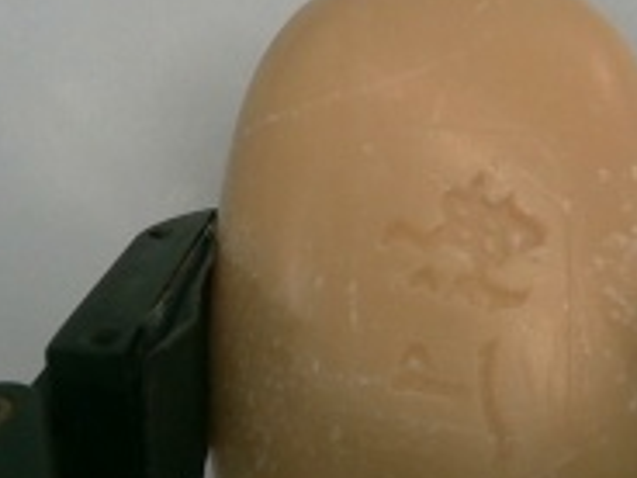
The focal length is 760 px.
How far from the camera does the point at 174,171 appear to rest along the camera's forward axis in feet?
0.497

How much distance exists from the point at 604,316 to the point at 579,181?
0.047ft

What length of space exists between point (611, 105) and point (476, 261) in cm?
2.6

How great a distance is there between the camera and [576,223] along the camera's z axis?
7.7 cm

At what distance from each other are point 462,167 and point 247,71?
87 mm

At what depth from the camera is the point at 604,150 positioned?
8.0 cm

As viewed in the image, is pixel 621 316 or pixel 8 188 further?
pixel 8 188

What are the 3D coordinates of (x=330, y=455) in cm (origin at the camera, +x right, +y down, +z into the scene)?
(0.1, 2.1, 7.5)

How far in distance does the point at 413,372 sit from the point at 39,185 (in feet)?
0.342

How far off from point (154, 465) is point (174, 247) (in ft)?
0.089

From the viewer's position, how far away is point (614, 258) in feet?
0.253

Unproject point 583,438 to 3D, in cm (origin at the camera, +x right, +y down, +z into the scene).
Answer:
(2.6, 2.0, 7.3)

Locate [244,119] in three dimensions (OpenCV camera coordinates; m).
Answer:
(-0.009, -0.014, 0.091)

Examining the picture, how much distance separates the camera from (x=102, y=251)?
0.149m

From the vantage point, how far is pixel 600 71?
86 millimetres

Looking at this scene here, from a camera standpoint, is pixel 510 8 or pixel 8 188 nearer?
pixel 510 8

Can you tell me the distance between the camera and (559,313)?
0.244 ft

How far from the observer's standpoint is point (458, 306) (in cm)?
7.4

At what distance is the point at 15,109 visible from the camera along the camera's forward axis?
0.156 metres

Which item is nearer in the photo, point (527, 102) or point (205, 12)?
point (527, 102)

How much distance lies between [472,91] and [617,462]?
0.041 meters
